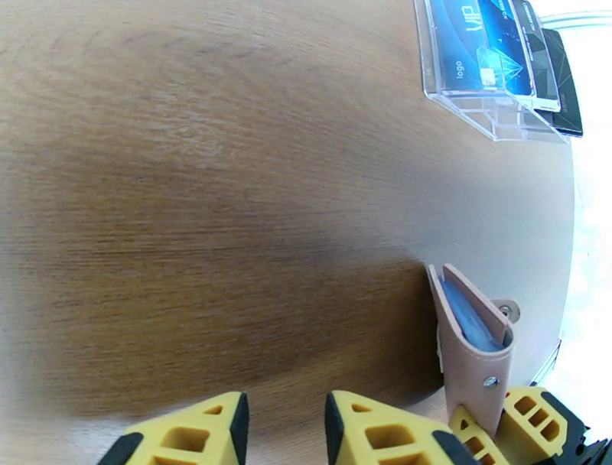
depth of point (x=320, y=299)
Answer in inches.
4.9 inches

Find the distance between point (x=431, y=258) and the camera. Answer in inches.
6.1 inches

How far would I have to move to get from point (x=320, y=299) to point (x=277, y=147) in a straight line (inches)?
2.4 inches

Between point (x=97, y=427) and point (x=374, y=56), which is further from where the shot was taken?
Point (x=374, y=56)

